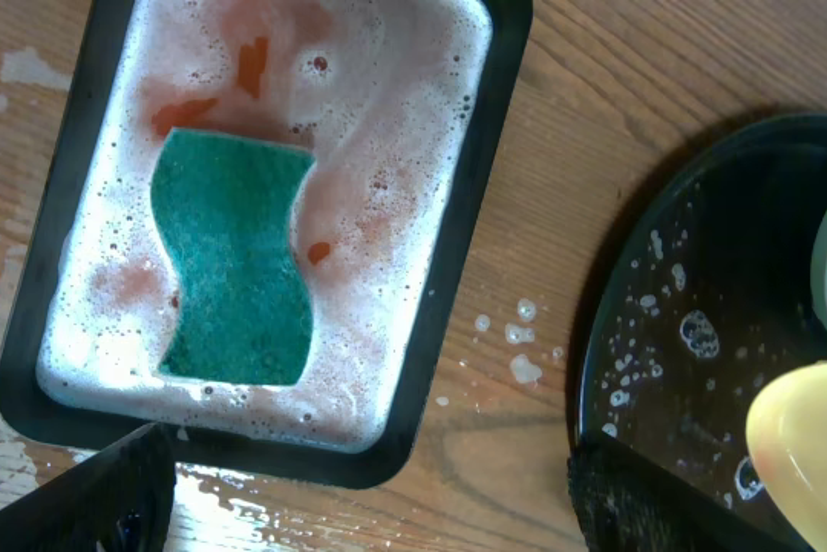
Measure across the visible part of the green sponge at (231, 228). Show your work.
True size ≈ 11.2 cm
Edge pixels: (230, 382), (233, 137)
Size in the image = √((233 - 230)² + (382 - 137)²) = 245 px
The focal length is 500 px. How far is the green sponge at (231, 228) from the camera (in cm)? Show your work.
Distance = focal length · true size / size in the image = 500 · 11.2 / 245 = 22.9 cm
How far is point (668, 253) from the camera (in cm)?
31.8
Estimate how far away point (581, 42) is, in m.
0.295
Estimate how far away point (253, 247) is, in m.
0.227
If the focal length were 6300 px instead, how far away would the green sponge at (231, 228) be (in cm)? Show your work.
Distance = focal length · true size / size in the image = 6300 · 11.2 / 245 = 288.0 cm
